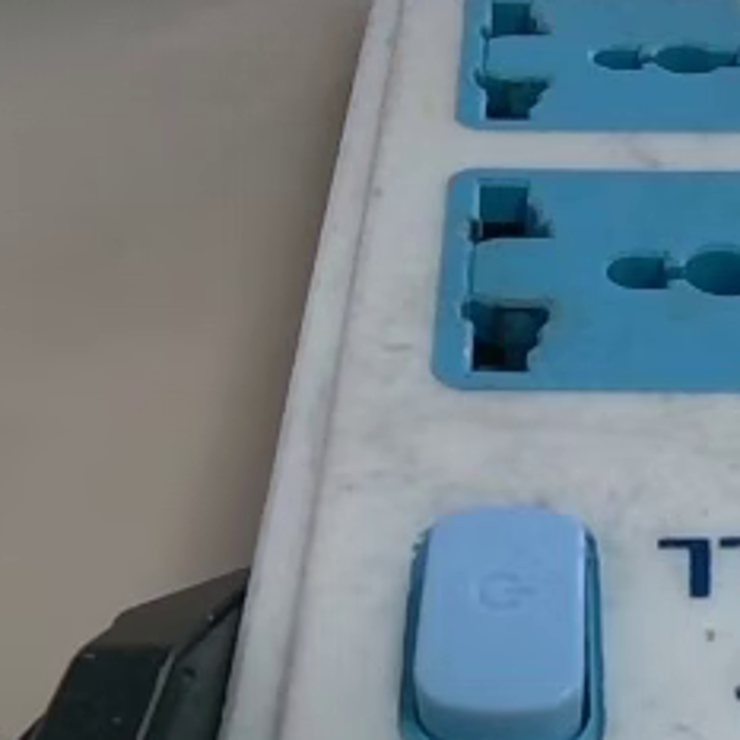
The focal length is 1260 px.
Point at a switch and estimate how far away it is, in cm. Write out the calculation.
Position in the image: (506, 633)
Edge pixels: (417, 628), (585, 628)
Size in pixels = 585 - 417 = 168 px
Physical size ≈ 1.1 cm
Depth = focal length × physical size / size in pixels = 1260 × 1.1 / 168 = 8.2 cm
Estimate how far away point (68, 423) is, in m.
0.138
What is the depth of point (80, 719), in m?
0.074
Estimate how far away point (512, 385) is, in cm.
10.1
